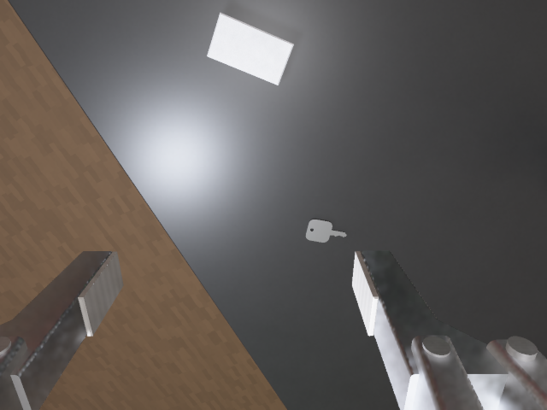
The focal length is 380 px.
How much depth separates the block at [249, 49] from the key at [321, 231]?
9.2 centimetres.
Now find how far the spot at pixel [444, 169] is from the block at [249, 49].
23.4 centimetres.
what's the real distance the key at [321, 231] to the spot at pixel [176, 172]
17.0 centimetres.
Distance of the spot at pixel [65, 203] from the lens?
120.2 centimetres.
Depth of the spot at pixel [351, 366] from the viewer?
50.8 centimetres.
